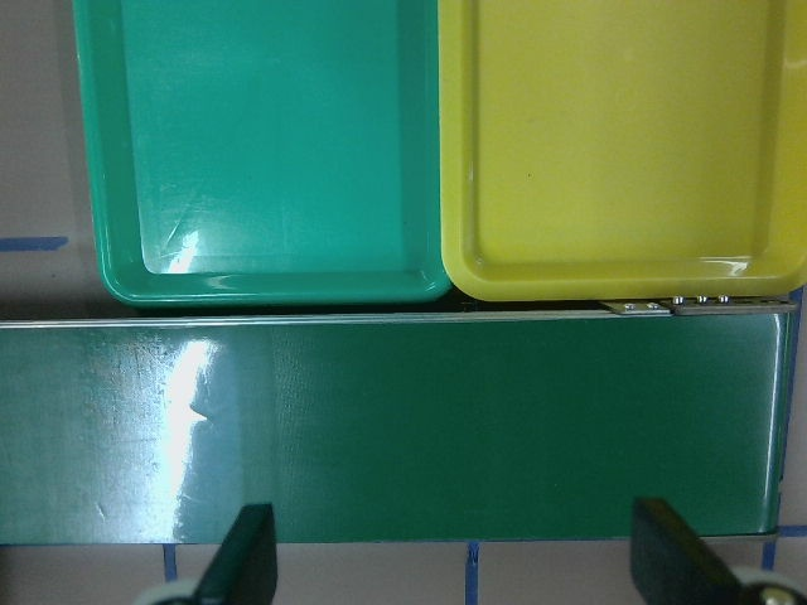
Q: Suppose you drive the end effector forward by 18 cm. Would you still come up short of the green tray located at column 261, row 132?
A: yes
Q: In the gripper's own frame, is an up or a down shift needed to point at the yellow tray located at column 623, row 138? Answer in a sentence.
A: To aim directly at the yellow tray located at column 623, row 138, the end effector must shift, in its own frame, up.
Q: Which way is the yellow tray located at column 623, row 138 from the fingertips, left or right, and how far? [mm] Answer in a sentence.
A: The left-right offset of the yellow tray located at column 623, row 138 with respect to the end effector is 141 mm right.
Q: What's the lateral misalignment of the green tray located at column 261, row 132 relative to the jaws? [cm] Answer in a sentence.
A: Relative to the jaws, the side-to-side position of the green tray located at column 261, row 132 is 11.5 cm left.
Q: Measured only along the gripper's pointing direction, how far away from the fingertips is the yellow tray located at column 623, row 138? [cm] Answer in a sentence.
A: For the fingertips to be even with the yellow tray located at column 623, row 138, the arm must advance 27.2 cm.
